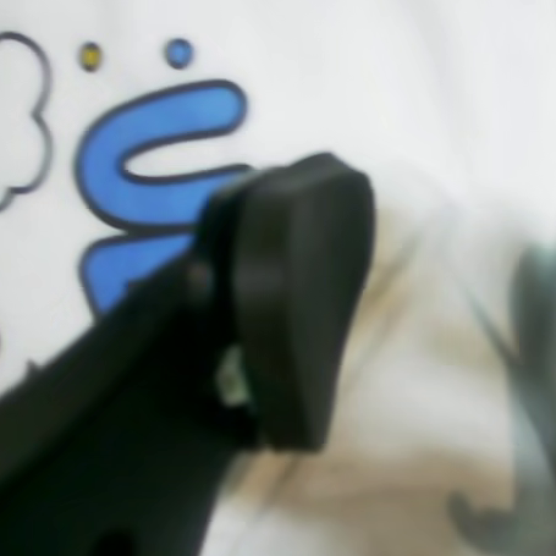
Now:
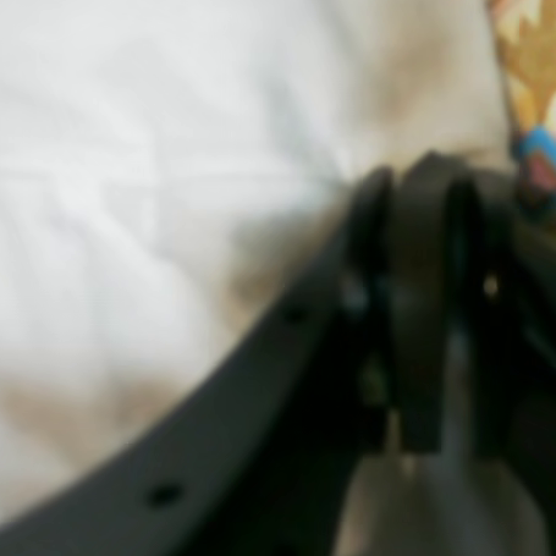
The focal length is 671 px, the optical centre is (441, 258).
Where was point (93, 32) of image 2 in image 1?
out of view
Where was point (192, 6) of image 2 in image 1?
out of view
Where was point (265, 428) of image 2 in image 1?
on the gripper
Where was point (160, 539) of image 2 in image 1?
on the gripper
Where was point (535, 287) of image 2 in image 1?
on the gripper
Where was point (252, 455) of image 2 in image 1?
on the gripper
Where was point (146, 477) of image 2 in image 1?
on the gripper
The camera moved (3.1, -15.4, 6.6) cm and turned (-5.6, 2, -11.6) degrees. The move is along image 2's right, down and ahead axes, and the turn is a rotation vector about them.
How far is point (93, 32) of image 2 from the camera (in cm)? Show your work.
Same point in image 1: out of view, so can't triangulate
Depth by eye ~ 12.5 cm
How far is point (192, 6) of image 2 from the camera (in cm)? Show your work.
Same point in image 1: out of view, so can't triangulate
Depth by eye ~ 11.7 cm
